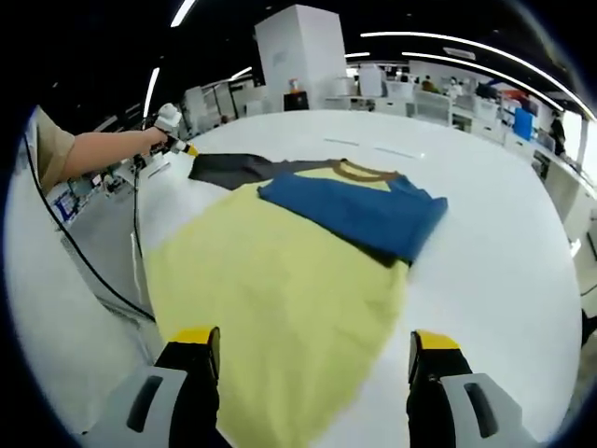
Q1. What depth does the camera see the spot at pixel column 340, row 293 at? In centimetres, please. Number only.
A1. 17.9

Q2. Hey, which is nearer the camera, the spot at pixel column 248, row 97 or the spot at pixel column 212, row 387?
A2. spot at pixel column 212, row 387

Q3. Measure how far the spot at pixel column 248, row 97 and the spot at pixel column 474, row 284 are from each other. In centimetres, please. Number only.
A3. 588.6

